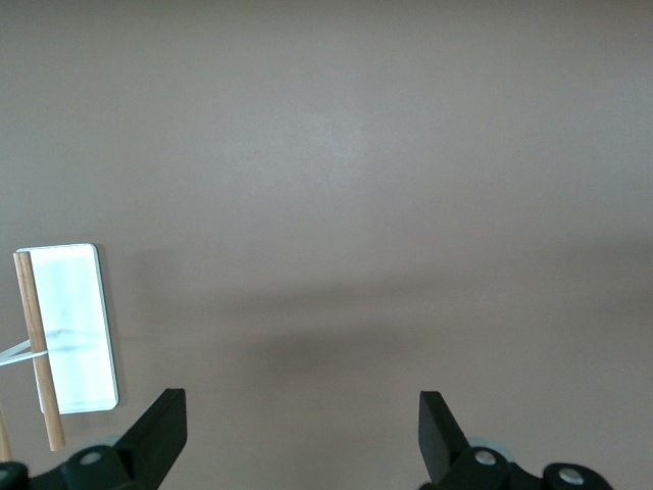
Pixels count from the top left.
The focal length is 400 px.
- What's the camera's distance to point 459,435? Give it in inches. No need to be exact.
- 5 in.
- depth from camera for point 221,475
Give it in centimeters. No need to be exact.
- 59 cm.
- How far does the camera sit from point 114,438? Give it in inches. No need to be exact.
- 22 in.
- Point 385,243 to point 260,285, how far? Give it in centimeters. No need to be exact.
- 18 cm.
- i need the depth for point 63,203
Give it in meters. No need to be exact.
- 0.54 m.
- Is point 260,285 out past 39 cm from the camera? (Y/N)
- Y.
